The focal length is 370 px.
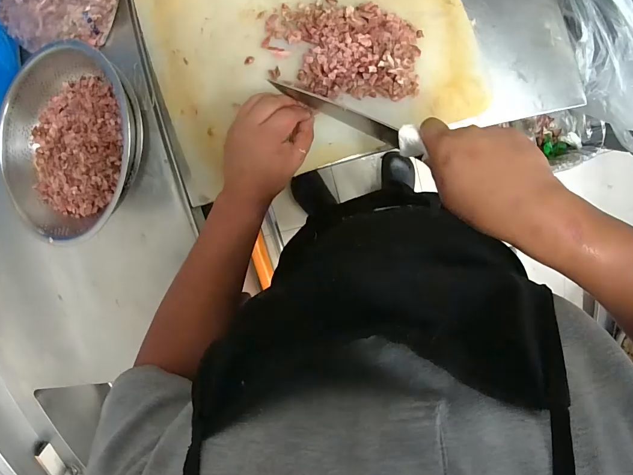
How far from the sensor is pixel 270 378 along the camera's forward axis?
228 mm

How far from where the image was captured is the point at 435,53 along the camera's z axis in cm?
38.5

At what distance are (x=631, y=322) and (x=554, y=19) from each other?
0.435m

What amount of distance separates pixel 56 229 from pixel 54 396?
1.609 feet

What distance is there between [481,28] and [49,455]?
4.003 feet

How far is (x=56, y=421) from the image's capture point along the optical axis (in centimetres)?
62.3

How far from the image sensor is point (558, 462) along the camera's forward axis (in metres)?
0.121

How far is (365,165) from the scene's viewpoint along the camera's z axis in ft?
4.041

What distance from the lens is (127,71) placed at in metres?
0.431

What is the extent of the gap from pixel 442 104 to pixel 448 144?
17.5 centimetres

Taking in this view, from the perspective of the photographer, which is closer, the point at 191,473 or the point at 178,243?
the point at 191,473

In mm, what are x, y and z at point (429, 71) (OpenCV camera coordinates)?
(134, -196, 391)

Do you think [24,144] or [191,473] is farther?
[24,144]

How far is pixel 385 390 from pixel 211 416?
0.108 meters

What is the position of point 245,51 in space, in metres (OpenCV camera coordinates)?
(-0.084, -0.219, 0.392)

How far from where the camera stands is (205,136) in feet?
1.380

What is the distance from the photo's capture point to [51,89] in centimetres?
38.8

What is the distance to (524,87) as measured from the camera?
1.372 feet

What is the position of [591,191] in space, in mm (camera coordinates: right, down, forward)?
(1200, -199, 1277)

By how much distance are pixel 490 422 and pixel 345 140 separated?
1.111 feet
